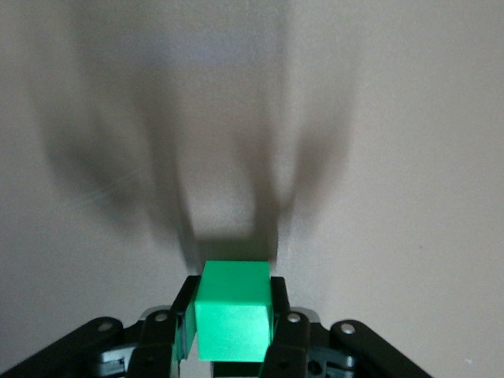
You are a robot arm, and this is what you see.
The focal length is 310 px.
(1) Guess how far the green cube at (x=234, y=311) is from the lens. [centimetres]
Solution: Along the camera's viewing axis, the green cube at (x=234, y=311) is 12.9 cm out.
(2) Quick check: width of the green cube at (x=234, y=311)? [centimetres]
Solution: The green cube at (x=234, y=311) has a width of 3.3 cm.
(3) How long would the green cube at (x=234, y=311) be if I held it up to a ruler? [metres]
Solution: The length of the green cube at (x=234, y=311) is about 0.048 m.
